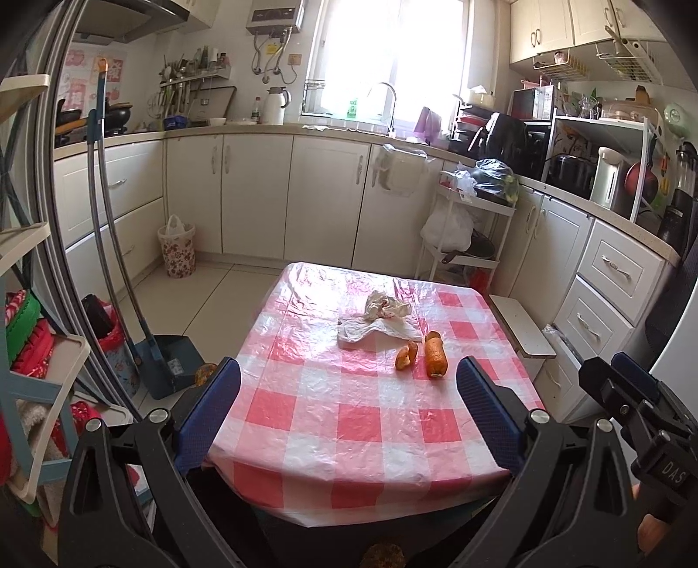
> Please report the distance between the lens and the crumpled white tissue at pixel (x=385, y=306).
49.5cm
> What's the depth to the red-and-white checked tabletop at pixel (x=349, y=420)?
30.5cm
> Give me the depth of the small orange peel at pixel (x=405, y=355).
39.6cm
